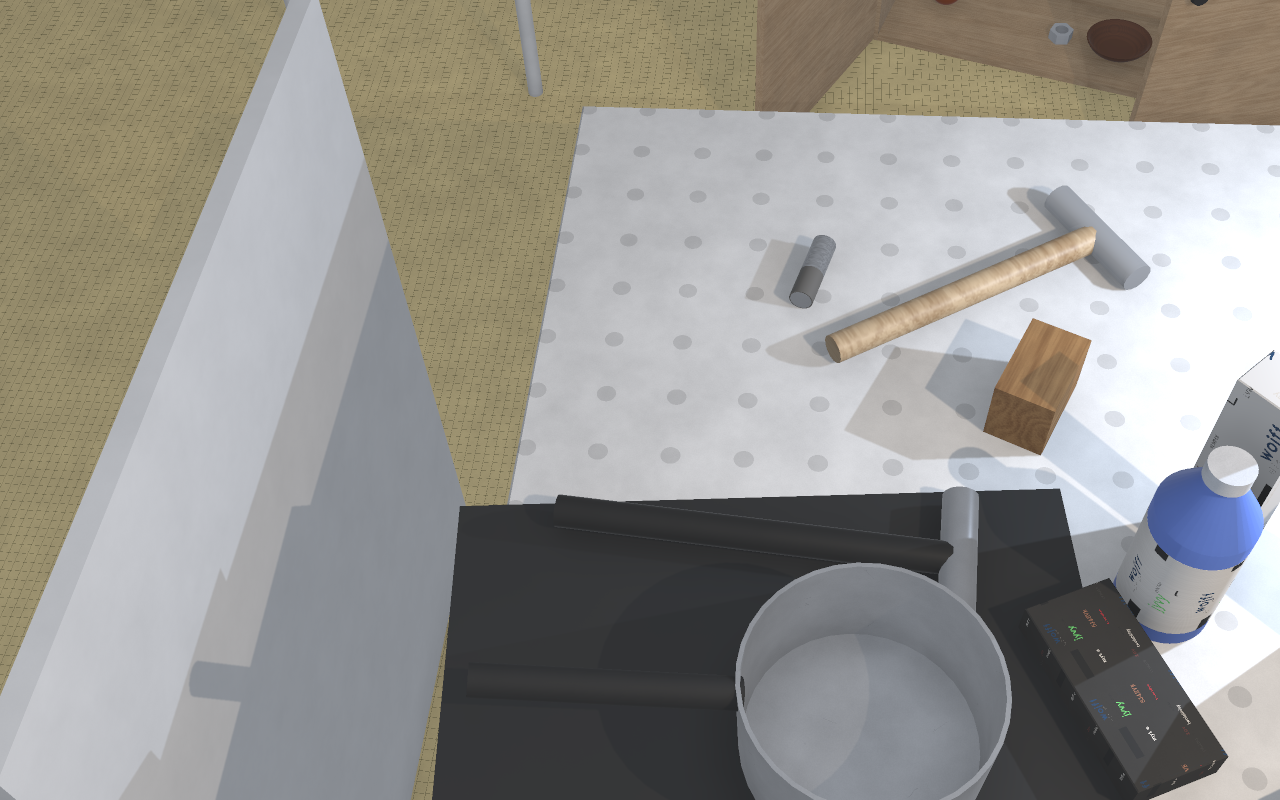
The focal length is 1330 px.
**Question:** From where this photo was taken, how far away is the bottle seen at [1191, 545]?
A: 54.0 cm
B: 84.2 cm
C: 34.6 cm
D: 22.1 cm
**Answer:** B

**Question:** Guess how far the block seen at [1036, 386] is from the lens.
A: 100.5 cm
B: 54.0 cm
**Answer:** A

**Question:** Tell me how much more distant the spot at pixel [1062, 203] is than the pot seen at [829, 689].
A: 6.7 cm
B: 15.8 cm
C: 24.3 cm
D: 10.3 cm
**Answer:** C

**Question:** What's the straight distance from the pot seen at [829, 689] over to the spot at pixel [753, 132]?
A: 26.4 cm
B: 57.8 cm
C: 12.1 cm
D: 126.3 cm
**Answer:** B

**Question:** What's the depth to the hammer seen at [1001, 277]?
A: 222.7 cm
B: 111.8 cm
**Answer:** B

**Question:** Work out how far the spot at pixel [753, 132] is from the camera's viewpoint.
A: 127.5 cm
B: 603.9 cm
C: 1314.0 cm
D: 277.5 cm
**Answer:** A

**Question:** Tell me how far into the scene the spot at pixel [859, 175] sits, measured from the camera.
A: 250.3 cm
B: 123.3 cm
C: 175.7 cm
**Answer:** B

